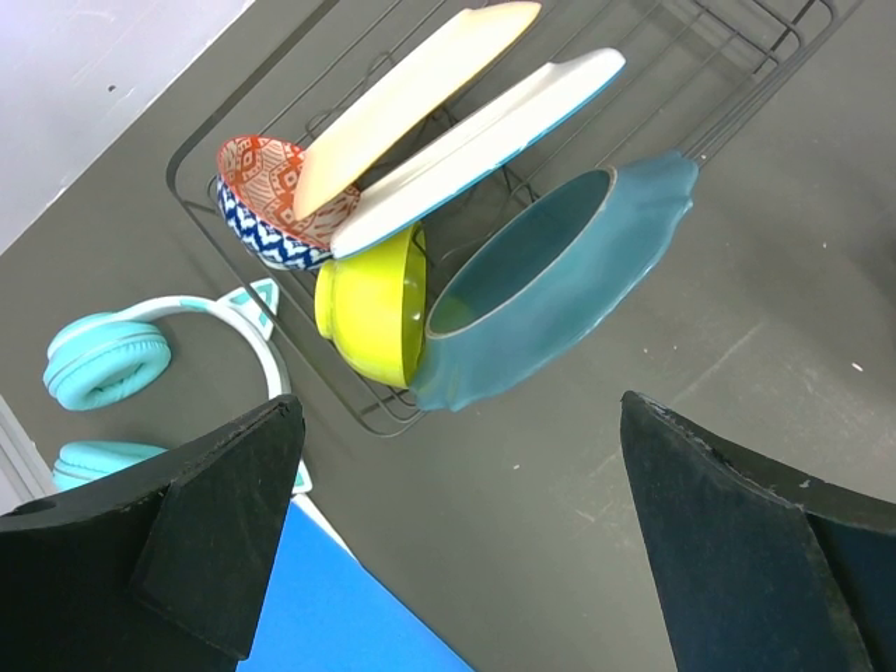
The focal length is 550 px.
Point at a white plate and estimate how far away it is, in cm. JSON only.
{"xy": [529, 108], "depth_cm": 24.7}
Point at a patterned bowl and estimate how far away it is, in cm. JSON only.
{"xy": [259, 168], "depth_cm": 39.3}
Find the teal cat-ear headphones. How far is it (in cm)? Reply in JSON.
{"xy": [107, 356], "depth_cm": 41.2}
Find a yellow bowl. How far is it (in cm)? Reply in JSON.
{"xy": [371, 293], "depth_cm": 31.3}
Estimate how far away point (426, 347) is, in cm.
32.5
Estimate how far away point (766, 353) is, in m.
0.392
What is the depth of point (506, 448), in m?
0.416
